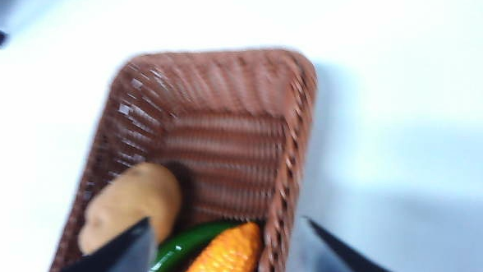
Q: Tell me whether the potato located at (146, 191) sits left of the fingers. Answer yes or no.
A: Yes
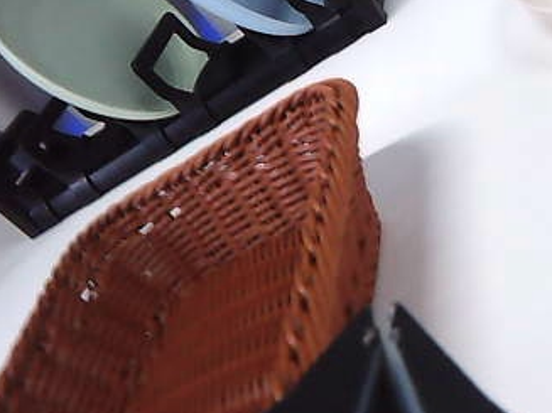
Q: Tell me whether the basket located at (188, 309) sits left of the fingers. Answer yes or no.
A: Yes
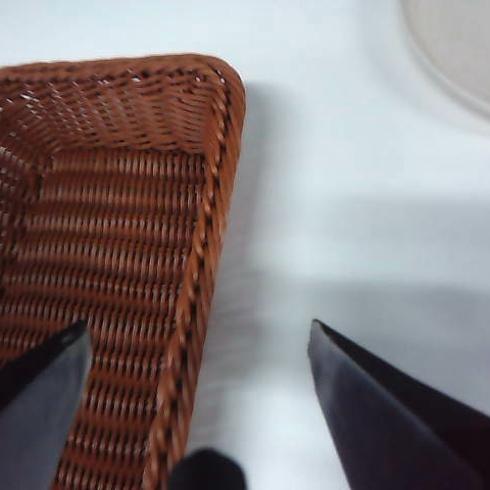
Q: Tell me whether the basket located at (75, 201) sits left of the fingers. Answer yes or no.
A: Yes
